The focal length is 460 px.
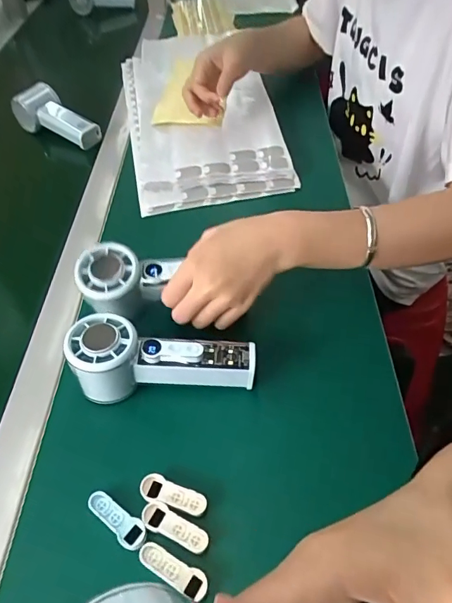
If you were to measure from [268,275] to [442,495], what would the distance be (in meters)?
0.235

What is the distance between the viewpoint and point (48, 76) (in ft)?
4.136

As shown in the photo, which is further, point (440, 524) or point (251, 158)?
point (251, 158)

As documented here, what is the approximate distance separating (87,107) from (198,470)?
1.226m

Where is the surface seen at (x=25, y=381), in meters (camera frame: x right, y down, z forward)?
(-0.187, 0.075, 0.418)

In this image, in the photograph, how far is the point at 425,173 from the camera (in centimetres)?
59.8

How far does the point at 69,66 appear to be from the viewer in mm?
1237

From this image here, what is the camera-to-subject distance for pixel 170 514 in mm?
321

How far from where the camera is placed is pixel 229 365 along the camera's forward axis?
37.1 cm

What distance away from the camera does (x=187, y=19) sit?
3.438 feet

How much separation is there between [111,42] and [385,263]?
1.065m

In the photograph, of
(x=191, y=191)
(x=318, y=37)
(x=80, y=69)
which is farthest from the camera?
(x=80, y=69)

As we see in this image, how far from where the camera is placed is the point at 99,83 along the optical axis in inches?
49.88

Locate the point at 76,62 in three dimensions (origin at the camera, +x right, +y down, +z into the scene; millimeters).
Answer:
(-400, -638, 1225)

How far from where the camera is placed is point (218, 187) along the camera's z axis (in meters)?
0.582

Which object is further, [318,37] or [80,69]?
[80,69]

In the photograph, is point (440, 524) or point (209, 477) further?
point (209, 477)

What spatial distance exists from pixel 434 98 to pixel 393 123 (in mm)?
62

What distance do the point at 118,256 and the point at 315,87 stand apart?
1.618ft

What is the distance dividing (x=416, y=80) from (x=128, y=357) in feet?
1.558

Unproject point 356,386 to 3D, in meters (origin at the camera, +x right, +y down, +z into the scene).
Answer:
(0.129, 0.084, 0.458)

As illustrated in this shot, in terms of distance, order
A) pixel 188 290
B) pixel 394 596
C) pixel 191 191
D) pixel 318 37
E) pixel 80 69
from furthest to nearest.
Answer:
pixel 80 69 > pixel 318 37 > pixel 191 191 > pixel 188 290 > pixel 394 596

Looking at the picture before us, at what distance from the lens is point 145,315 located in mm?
480
